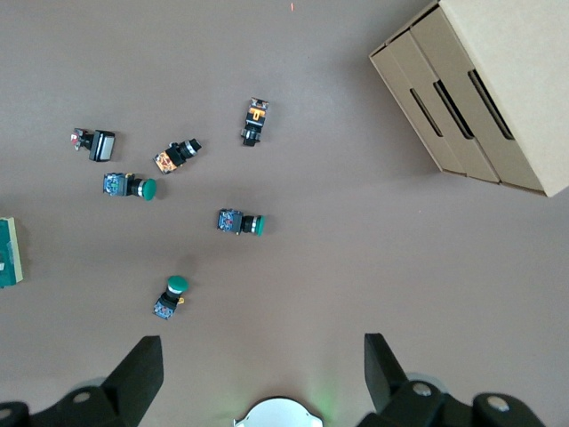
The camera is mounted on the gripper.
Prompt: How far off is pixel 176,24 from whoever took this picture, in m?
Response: Approx. 0.545 m.

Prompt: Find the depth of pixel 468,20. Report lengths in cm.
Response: Approx. 33.0 cm.

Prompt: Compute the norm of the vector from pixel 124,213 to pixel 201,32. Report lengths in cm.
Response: Approx. 33.5 cm.

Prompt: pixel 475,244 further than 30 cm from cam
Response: Yes.

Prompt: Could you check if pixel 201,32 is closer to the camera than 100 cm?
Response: Yes.

